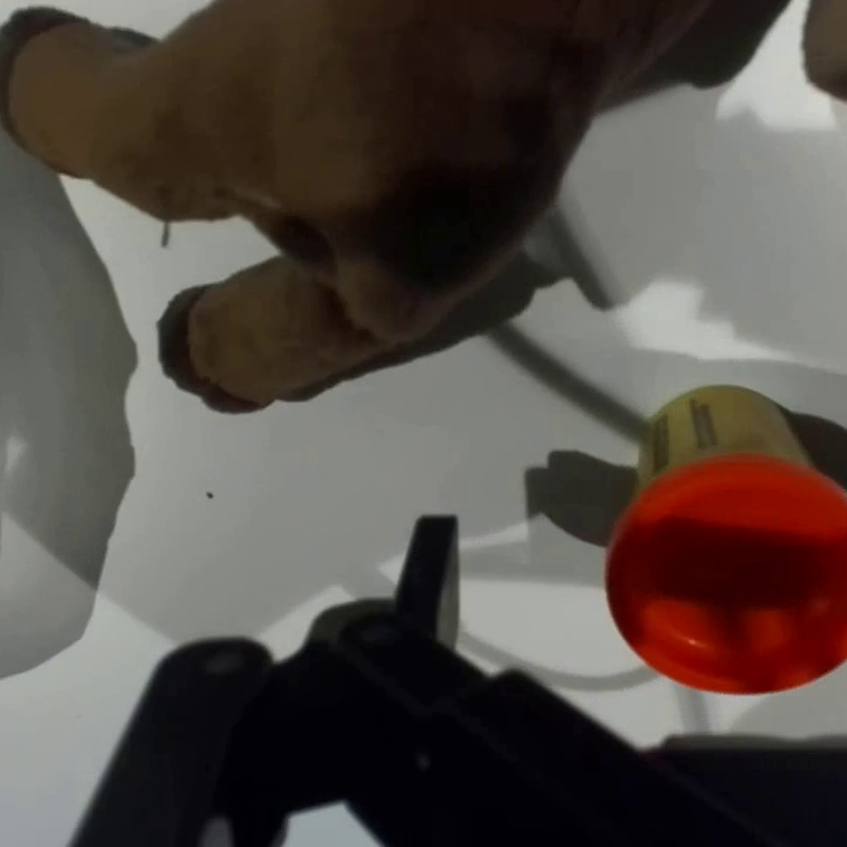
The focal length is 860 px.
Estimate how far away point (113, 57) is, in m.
0.14
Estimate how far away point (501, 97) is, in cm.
11.0
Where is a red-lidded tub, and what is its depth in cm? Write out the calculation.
Position in the image: (746, 577)
Edge pixels: (623, 638), (826, 476)
Apparent span = √((826 − 623)² + (638 − 476)²) = 260 px
Physical span ≈ 5.1 cm
Depth = focal length × physical span / apparent span = 860 × 5.1 / 260 = 16.9 cm
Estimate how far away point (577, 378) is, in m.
0.21
